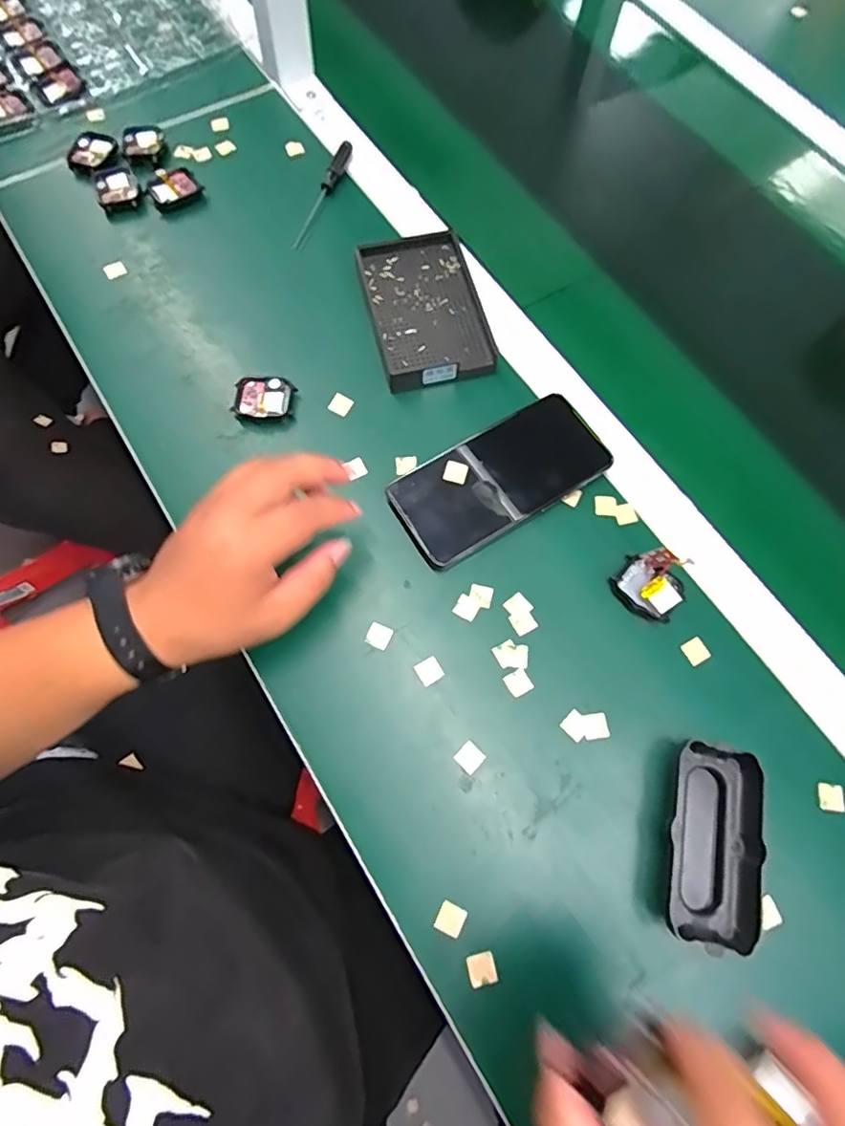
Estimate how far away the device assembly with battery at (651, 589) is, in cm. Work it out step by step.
Opposite edges: (676, 556), (628, 610)
True size parallel to the image plane ≈ 5.0 cm
Size in pixels = √((676 − 628)² + (610 − 556)²) = 72 px
Focal length ≈ 560 px
Distance from the camera = focal length × true size ÷ size in pixels = 560 × 5.0 ÷ 72 = 38.9 cm
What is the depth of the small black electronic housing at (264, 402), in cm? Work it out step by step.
Opposite edges: (233, 399), (294, 398)
True size parallel to the image plane ≈ 4.8 cm
Size in pixels = √((294 − 233)² + (399 − 398)²) = 61 px
Distance from the camera = focal length × true size ÷ size in pixels = 560 × 4.8 ÷ 61 = 44.1 cm
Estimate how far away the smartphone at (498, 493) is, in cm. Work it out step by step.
Opposite edges: (407, 533), (586, 425)
True size parallel to the image plane ≈ 15.9 cm
Size in pixels = √((586 − 407)² + (533 − 425)²) = 209 px
Distance from the camera = focal length × true size ÷ size in pixels = 560 × 15.9 ÷ 209 = 42.6 cm
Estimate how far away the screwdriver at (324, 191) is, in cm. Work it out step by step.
Opposite edges: (347, 140), (298, 248)
True size parallel to the image plane ≈ 11.0 cm
Size in pixels = √((347 − 298)² + (248 − 140)²) = 119 px
Distance from the camera = focal length × true size ÷ size in pixels = 560 × 11.0 ÷ 119 = 51.8 cm
